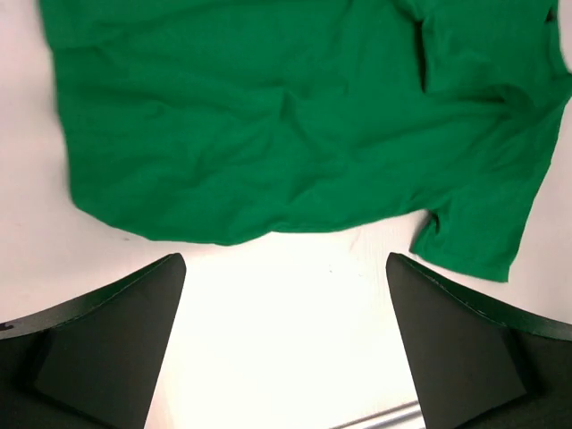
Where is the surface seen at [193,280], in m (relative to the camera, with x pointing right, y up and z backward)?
(-0.095, -0.060, -0.349)

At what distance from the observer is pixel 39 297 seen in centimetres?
30.7

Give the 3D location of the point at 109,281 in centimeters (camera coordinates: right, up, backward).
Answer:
(-16.6, -5.8, -32.4)

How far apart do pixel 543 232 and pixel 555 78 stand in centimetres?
21.1

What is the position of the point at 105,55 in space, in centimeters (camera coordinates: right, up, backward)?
(-15.5, 13.9, -29.3)

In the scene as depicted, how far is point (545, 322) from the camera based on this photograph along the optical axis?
7.7 centimetres

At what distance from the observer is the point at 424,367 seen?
109 mm

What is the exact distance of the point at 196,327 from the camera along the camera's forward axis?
357mm

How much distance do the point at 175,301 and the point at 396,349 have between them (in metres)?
0.38

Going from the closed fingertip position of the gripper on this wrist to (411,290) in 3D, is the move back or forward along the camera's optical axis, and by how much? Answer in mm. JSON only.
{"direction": "back", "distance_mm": 29}

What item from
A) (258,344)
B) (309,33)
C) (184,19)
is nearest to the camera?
(184,19)

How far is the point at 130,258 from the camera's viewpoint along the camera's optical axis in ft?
1.07

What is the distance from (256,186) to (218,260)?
85 mm

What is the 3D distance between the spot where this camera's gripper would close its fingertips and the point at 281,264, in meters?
0.23

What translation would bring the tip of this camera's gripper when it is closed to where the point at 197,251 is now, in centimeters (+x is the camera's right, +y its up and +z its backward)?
(-8.9, -1.4, -19.7)

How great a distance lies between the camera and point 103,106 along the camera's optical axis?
29.9 cm

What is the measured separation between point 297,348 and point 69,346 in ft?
1.16

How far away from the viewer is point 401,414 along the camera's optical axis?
466 millimetres

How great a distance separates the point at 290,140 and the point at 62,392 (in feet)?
1.01

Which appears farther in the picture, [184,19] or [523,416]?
[184,19]

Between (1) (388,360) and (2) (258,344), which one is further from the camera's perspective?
(1) (388,360)

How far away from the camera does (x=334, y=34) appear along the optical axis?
1.159ft

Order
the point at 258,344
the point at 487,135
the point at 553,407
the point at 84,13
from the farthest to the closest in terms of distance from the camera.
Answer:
the point at 487,135 → the point at 258,344 → the point at 84,13 → the point at 553,407

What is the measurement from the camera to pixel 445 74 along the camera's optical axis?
39.3 cm

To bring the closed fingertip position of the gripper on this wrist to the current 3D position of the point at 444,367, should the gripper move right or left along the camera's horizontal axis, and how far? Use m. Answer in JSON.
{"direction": "right", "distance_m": 0.044}

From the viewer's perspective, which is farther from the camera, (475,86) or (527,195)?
(527,195)

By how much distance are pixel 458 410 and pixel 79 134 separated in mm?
327
